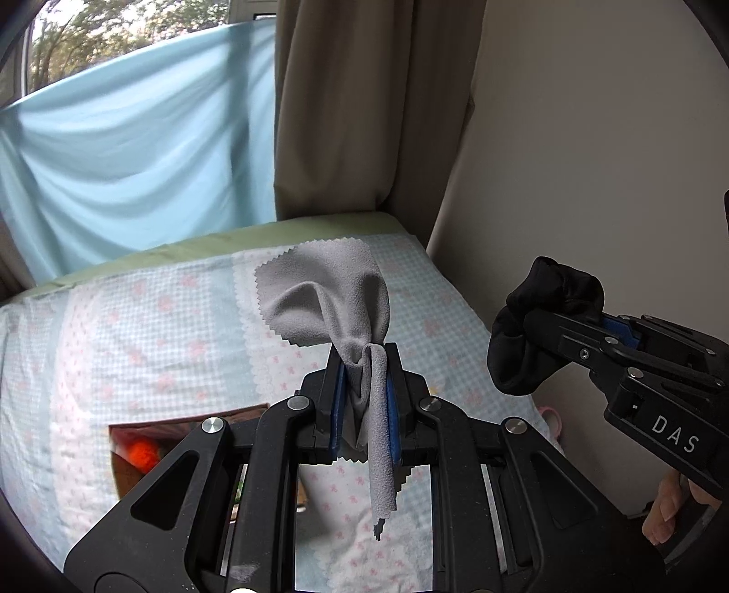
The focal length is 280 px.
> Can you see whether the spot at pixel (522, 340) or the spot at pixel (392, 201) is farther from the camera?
the spot at pixel (392, 201)
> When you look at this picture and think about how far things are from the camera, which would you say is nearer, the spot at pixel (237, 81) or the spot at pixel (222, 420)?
the spot at pixel (222, 420)
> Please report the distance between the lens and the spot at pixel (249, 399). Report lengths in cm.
46.5 cm
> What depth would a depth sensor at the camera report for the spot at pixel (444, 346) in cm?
60.4 cm
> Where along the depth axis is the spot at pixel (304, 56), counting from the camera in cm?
50.4 cm
